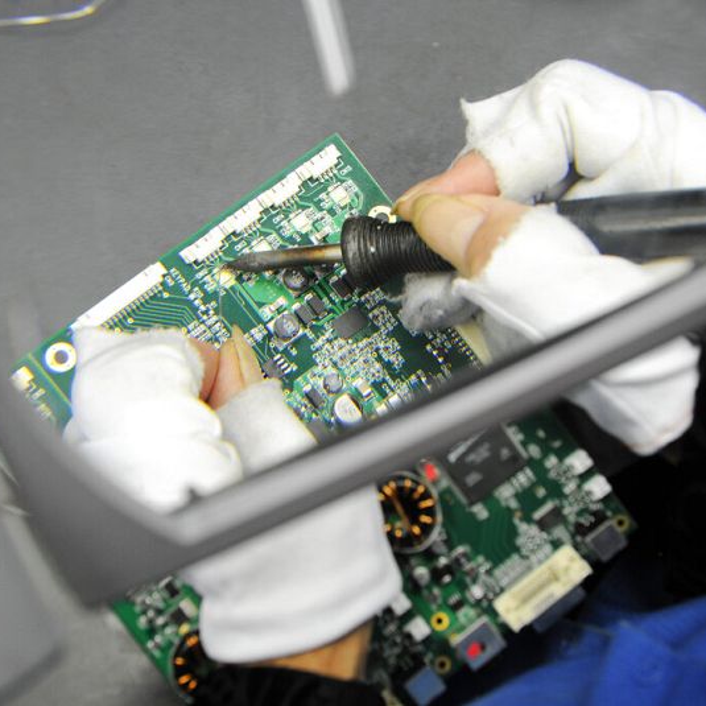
the white cotton glove at x=550, y=248 ↔ the electronic component at x=541, y=587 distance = 135 mm.
the black integrated circuit chip at x=483, y=463 - width = 26 mm.
the black metal grip est. width = 21 mm.
nearest pick (the black integrated circuit chip at x=483, y=463, the white cotton glove at x=550, y=248) = The white cotton glove.
object length the electronic component at x=541, y=587 = 36 mm.
